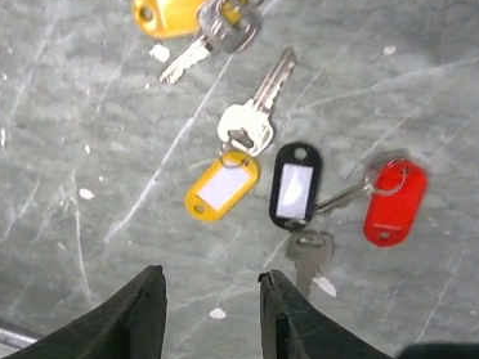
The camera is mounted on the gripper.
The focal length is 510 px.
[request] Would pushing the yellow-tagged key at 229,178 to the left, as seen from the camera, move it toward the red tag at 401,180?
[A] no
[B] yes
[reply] [A] no
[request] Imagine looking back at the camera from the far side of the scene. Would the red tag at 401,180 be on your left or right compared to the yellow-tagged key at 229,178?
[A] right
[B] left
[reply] [B] left
